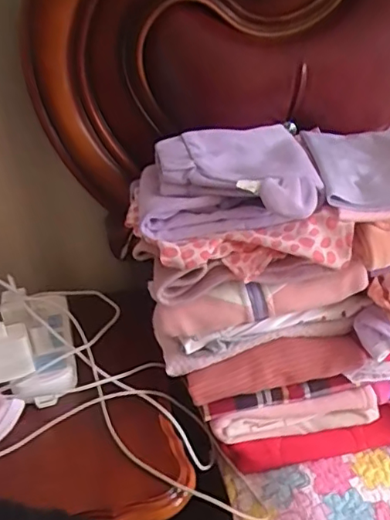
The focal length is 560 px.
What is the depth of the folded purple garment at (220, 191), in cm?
60.1
